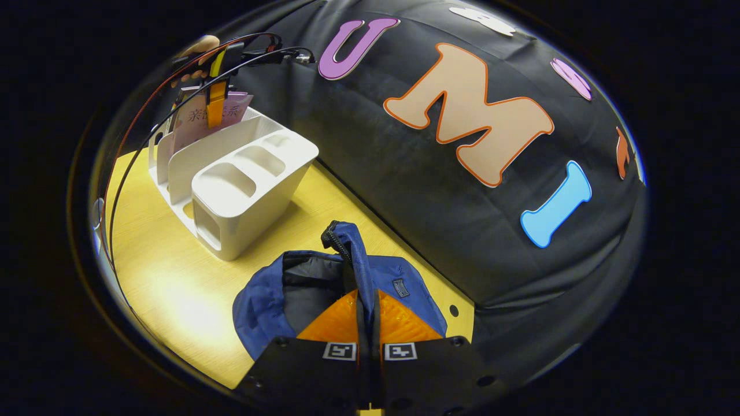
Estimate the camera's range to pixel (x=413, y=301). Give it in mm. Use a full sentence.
In this image, the depth of pixel (x=413, y=301) is roughly 339 millimetres.
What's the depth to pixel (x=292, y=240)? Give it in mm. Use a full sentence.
Pixel (x=292, y=240) sits 383 millimetres from the camera.
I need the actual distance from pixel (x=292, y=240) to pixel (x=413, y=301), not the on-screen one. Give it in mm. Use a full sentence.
The segment joining pixel (x=292, y=240) and pixel (x=413, y=301) has a length of 304 millimetres.
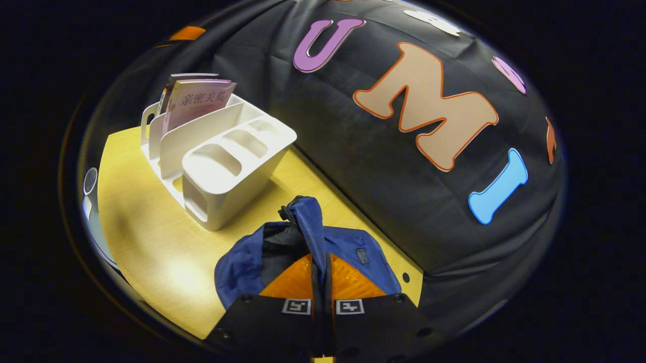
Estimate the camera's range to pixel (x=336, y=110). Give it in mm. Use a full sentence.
In this image, the depth of pixel (x=336, y=110) is roughly 438 millimetres.
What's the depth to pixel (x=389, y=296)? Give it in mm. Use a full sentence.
Pixel (x=389, y=296) sits 62 millimetres from the camera.
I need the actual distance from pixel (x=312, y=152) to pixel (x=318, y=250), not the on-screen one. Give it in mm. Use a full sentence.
The segment joining pixel (x=312, y=152) and pixel (x=318, y=250) has a length of 505 millimetres.
